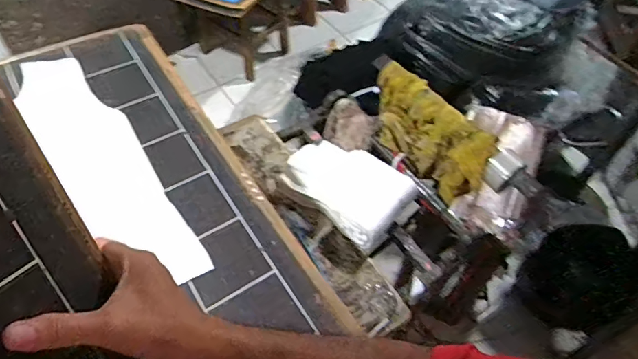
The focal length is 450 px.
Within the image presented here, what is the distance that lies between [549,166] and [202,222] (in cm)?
163.5

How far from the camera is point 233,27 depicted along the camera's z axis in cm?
227.3

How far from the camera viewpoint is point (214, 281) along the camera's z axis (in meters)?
0.577

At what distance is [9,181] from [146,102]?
48.7 cm

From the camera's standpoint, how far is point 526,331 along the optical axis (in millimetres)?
1613

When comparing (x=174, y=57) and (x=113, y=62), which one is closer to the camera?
(x=113, y=62)

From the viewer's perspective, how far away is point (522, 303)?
5.308ft

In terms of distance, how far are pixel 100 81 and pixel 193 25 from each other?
5.663ft

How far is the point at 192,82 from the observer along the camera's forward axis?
2.503 meters

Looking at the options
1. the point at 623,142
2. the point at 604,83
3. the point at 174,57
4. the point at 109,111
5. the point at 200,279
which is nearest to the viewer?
the point at 200,279

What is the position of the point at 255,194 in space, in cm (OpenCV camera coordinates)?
(-9.4, 2.3, 65.5)

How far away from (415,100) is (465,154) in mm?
176

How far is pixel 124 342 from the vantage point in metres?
0.311

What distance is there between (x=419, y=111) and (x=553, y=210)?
0.884m

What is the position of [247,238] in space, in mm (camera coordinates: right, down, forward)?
(-98, 82, 613)

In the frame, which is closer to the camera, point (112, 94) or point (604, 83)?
point (112, 94)

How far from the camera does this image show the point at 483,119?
1.416 m

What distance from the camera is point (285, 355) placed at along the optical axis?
35.6cm

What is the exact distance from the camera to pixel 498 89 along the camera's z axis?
1627 mm

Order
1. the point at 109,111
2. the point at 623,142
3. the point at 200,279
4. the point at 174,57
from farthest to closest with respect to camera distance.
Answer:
the point at 174,57 → the point at 623,142 → the point at 109,111 → the point at 200,279

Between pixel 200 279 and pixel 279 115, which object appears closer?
pixel 200 279

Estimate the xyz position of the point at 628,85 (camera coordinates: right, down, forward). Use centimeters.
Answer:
(100.8, -30.5, 144.8)

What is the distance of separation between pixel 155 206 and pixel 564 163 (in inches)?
67.31
